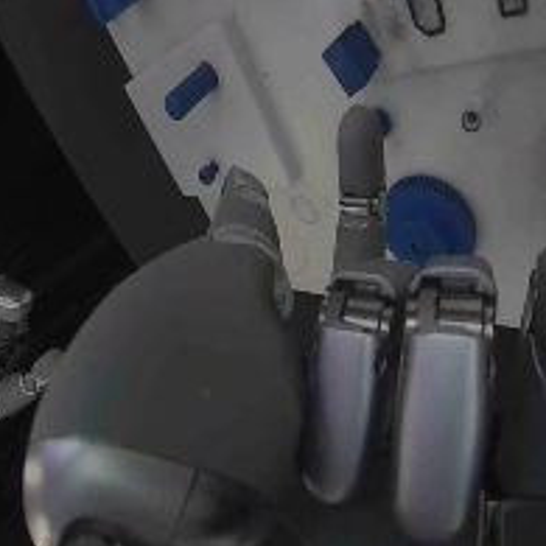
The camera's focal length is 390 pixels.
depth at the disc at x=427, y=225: 21.0 cm
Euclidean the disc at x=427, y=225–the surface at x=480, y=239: 3.7 cm
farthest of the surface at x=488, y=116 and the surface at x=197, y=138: the surface at x=197, y=138
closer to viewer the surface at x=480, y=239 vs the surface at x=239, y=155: the surface at x=480, y=239
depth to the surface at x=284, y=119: 24.9 cm
